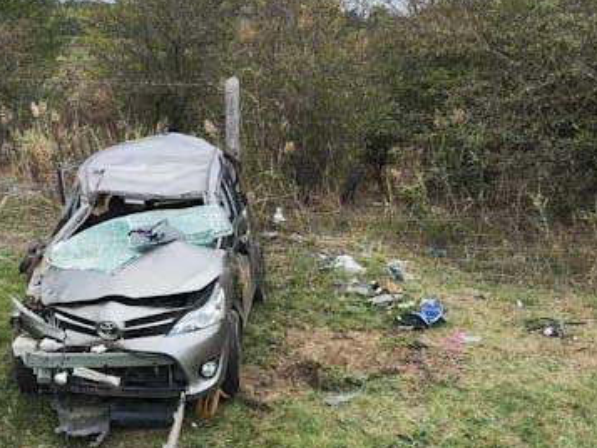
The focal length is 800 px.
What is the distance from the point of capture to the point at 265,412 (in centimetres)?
516

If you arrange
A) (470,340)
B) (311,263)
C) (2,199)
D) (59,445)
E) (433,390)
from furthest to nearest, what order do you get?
(2,199), (311,263), (470,340), (433,390), (59,445)

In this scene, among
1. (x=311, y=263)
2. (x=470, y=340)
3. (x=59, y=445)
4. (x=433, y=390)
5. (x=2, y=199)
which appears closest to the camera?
(x=59, y=445)

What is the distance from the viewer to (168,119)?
12286mm

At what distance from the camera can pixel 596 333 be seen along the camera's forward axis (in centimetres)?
701

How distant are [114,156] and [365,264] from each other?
2974 mm

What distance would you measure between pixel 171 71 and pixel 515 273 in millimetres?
6145

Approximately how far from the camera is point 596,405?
552 centimetres

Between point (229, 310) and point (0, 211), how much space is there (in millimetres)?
6001

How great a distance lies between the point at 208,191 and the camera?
616 centimetres

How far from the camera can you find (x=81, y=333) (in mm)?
4680

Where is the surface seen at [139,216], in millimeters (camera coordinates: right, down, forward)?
(-1206, -58, 5930)

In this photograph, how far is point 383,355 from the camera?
622cm

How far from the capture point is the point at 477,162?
389 inches

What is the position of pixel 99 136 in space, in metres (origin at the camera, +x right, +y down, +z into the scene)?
(-2.93, -1.29, 11.45)

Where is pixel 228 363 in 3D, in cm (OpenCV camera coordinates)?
(-46, 88, 511)

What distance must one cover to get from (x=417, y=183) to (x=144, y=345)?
589 cm

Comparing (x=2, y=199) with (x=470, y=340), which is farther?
(x=2, y=199)

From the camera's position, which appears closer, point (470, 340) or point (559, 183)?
point (470, 340)

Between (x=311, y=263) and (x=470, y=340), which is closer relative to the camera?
(x=470, y=340)

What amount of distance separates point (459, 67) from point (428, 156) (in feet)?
3.97

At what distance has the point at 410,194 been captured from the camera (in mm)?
10307

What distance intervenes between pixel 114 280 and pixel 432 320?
9.78 ft
